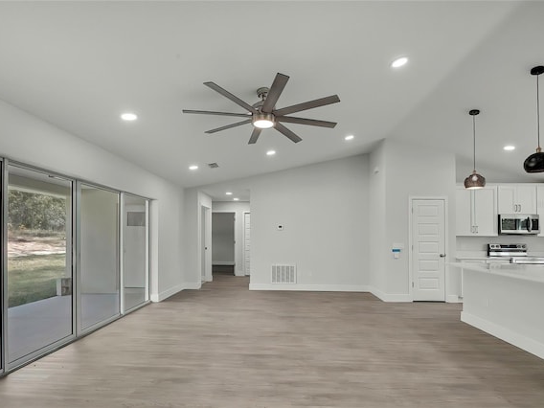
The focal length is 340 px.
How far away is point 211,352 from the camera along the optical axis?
12.8 ft

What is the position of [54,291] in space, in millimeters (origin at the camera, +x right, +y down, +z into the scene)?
(-3669, 1475, 5719)

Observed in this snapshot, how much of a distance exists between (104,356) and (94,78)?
2898mm

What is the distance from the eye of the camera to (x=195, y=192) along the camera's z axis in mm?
8669

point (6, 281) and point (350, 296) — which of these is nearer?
point (6, 281)

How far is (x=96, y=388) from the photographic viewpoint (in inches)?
118

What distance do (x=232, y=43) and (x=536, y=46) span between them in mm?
3128

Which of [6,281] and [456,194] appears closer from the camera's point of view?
[6,281]

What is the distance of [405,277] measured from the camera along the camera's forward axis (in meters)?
6.88

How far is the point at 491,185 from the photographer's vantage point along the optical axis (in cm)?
716

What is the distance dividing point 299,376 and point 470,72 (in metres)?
3.91

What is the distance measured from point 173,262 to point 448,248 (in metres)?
5.79

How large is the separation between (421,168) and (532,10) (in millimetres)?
4105

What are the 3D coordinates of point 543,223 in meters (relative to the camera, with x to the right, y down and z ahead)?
(5.57, 0.40, 7.20)

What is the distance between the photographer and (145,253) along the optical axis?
673cm

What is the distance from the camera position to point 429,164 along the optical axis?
22.9 ft

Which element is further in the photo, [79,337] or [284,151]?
[284,151]

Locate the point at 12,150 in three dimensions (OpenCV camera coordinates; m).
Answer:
(-2.45, -0.50, 3.21)

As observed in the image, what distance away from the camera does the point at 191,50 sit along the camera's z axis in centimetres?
264

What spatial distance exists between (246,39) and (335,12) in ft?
2.24

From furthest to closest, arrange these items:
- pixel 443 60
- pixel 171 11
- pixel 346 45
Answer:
pixel 443 60 > pixel 346 45 > pixel 171 11

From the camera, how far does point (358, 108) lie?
4.90 m

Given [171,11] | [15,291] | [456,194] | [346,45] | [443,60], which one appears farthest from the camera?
[456,194]
